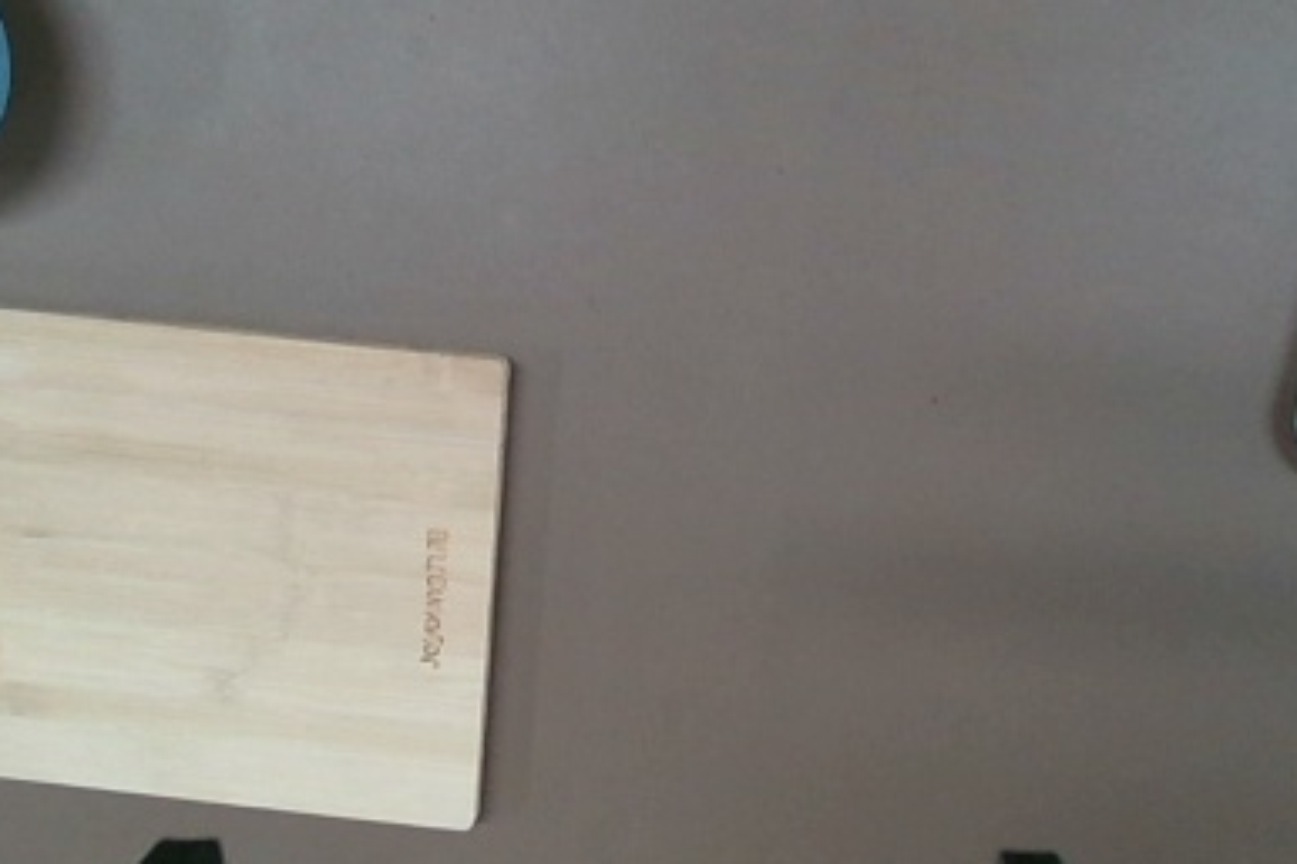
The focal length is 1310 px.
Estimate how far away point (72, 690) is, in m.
0.642
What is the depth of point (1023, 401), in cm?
61.4
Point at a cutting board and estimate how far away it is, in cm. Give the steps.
Location: (230, 532)
Opposite edges: (123, 789), (168, 327)
Apparent span = sqrt((168 - 123)^2 + (789 - 327)^2) = 464 px
Actual span: about 23.6 cm
Distance from the camera = focal length * actual span / apparent span = 1310 * 23.6 / 464 = 66.6 cm
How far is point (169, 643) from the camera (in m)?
0.635
